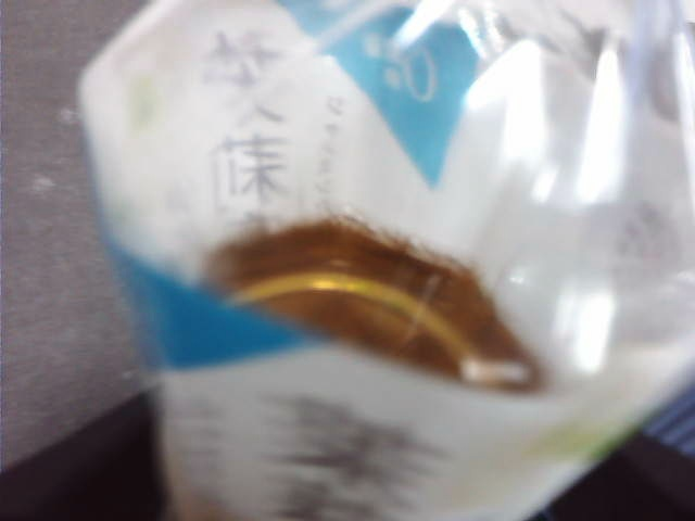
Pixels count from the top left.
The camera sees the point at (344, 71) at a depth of 0.242 m.
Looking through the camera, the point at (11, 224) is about 0.261 m away.
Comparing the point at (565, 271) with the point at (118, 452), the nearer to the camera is the point at (118, 452).
